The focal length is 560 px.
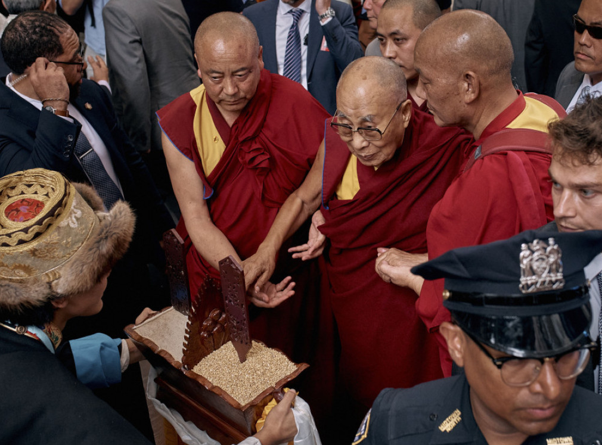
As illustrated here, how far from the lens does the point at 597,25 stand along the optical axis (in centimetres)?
272

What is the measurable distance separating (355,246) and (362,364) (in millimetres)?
574

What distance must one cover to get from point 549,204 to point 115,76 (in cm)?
327

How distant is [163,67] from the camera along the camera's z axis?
4223mm

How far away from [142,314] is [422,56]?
1.53 metres

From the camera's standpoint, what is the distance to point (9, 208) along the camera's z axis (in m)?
1.57

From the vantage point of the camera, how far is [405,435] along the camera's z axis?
136cm

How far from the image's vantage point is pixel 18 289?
1.56 meters

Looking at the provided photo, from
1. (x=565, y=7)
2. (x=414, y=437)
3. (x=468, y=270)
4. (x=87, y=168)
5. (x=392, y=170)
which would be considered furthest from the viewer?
(x=565, y=7)

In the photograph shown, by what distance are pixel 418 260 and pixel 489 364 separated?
1142mm

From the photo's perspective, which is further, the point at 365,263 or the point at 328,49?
the point at 328,49

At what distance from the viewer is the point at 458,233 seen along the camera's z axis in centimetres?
185

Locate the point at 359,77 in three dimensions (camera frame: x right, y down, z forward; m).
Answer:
(0.22, -0.56, 2.15)

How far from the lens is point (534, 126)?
1.94 metres

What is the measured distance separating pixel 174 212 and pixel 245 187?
232 centimetres

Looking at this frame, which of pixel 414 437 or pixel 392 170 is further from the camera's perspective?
pixel 392 170

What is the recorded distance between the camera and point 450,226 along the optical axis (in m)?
1.88

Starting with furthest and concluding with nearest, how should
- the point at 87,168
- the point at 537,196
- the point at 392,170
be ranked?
the point at 87,168
the point at 392,170
the point at 537,196

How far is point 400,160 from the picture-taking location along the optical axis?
235 centimetres

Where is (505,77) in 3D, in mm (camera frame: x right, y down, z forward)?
(740, -523, 2019)

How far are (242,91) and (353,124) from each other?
57 centimetres

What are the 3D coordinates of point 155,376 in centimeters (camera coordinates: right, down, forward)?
(-59, 62, 226)
